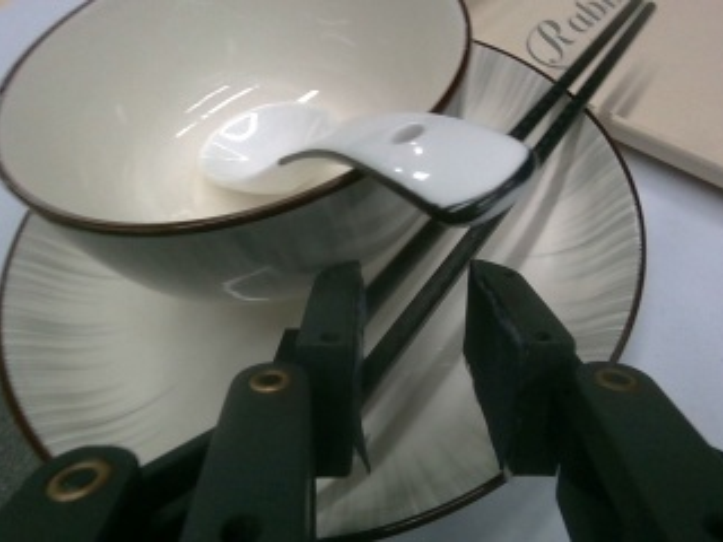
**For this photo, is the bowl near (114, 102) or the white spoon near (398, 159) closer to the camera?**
white spoon

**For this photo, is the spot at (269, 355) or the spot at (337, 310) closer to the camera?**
spot at (337, 310)

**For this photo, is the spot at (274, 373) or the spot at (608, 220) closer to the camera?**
spot at (274, 373)

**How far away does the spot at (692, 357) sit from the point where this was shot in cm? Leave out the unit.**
13.8

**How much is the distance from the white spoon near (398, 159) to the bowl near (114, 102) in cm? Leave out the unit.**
10.9

